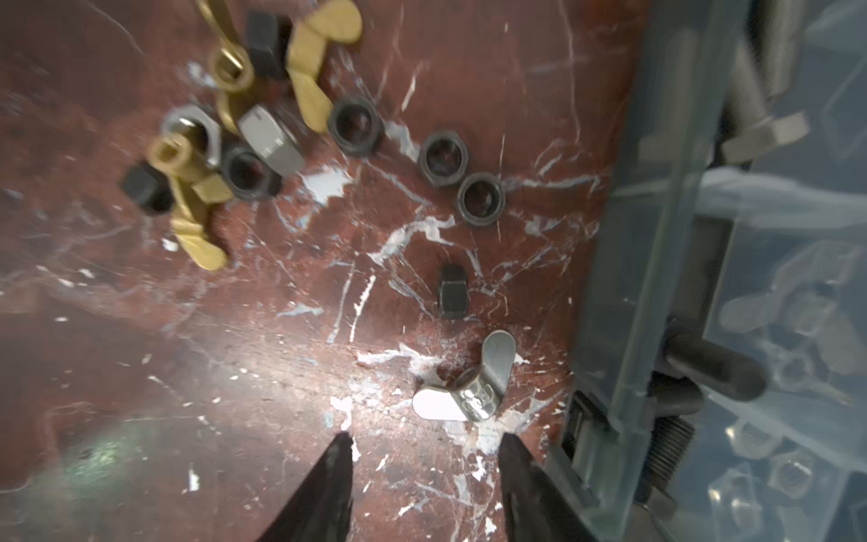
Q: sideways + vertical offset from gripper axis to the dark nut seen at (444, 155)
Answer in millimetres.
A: 7 to the right and 70 up
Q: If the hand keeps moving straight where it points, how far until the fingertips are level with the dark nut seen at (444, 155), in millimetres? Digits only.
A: 82
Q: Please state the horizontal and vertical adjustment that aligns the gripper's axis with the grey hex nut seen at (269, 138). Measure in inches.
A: 2.3 to the left and 3.1 up
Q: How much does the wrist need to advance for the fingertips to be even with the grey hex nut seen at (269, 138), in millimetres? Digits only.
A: 60
